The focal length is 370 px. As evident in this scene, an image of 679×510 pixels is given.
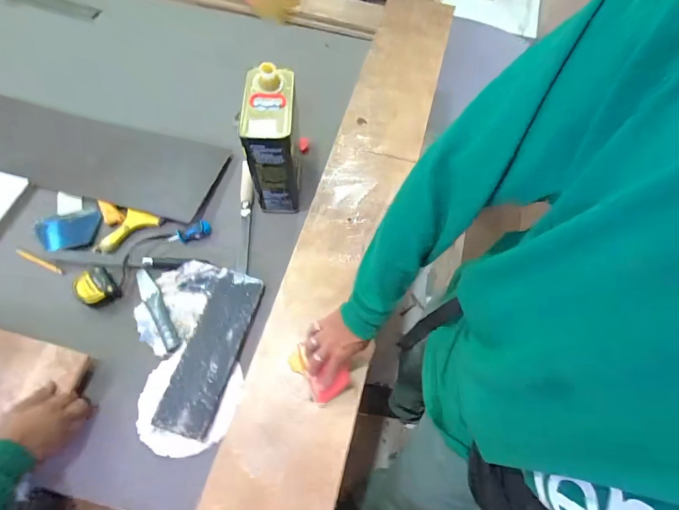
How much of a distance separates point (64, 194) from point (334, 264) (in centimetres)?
62.7

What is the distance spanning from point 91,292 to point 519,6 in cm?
175.6

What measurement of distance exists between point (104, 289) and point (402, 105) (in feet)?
2.633

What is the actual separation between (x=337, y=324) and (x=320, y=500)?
27.9 cm

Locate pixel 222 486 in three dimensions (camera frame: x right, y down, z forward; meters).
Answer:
(-0.186, 0.367, 0.582)

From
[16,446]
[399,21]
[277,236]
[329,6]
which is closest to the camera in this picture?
[16,446]

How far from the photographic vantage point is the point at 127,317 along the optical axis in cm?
72.1

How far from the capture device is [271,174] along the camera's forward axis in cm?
70.1

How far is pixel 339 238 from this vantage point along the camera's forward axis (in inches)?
30.39

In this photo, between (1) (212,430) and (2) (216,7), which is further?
(2) (216,7)

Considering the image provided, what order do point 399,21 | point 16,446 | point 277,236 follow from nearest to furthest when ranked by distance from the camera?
point 16,446 < point 277,236 < point 399,21

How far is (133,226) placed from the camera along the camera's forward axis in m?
0.776

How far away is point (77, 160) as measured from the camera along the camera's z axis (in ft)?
2.758

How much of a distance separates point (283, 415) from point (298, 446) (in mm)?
55

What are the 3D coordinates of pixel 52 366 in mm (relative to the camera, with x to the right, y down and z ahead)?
(-500, 195, 638)

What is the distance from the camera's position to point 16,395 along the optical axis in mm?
609

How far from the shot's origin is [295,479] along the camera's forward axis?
597mm

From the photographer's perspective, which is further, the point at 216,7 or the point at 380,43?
the point at 216,7

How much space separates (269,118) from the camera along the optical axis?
0.625 m

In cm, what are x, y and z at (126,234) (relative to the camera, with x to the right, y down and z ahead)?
(-44.8, -4.4, 76.9)

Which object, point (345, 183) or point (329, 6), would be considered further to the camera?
point (329, 6)

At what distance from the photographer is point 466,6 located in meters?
1.347

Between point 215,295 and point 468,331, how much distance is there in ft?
1.637
